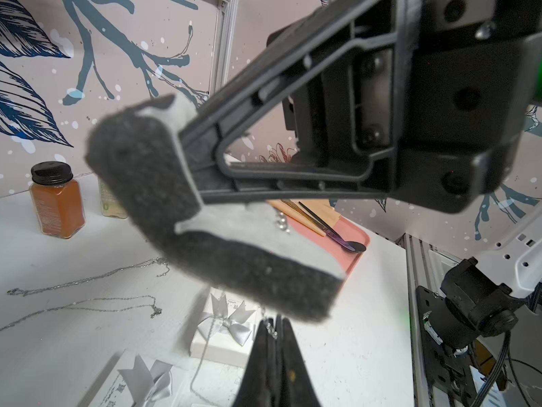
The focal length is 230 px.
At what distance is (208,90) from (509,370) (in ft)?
3.151

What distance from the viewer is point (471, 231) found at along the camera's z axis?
0.614m

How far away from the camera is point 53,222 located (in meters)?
0.349

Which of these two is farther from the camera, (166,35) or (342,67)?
(166,35)

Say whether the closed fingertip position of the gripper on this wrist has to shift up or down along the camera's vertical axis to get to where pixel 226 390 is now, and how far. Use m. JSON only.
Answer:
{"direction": "down", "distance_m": 0.156}

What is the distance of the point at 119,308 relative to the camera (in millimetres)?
310

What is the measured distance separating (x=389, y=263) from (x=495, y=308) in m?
0.234

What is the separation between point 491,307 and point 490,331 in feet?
0.123

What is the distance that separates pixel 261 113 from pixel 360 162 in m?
0.041

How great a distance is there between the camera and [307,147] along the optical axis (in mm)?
99

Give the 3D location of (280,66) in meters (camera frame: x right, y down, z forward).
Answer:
(0.003, -0.034, 0.060)

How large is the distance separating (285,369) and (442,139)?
85 mm

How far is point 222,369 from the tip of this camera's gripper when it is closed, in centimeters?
24.7

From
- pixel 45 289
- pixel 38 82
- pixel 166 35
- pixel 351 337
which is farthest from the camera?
pixel 166 35

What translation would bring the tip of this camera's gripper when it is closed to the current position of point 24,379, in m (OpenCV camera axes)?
(-0.249, 0.117, 0.138)

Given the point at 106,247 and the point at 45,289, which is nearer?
the point at 45,289

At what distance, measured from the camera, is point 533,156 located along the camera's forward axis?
0.507 metres

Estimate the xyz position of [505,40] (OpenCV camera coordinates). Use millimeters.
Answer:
(63, -41, 60)

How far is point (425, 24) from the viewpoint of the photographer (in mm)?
71

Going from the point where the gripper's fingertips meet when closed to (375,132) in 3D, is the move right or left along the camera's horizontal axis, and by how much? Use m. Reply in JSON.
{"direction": "right", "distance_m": 0.035}

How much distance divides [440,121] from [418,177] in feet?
0.060

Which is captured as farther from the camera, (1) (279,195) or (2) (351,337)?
(2) (351,337)

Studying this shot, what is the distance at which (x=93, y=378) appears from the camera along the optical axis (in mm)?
249

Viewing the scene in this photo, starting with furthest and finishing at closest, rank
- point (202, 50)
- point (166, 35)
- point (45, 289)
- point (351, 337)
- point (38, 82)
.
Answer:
point (202, 50), point (166, 35), point (38, 82), point (351, 337), point (45, 289)

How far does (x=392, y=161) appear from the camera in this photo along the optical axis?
8.1cm

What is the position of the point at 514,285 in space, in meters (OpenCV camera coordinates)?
(0.326, 0.102, 0.303)

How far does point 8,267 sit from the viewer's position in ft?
1.025
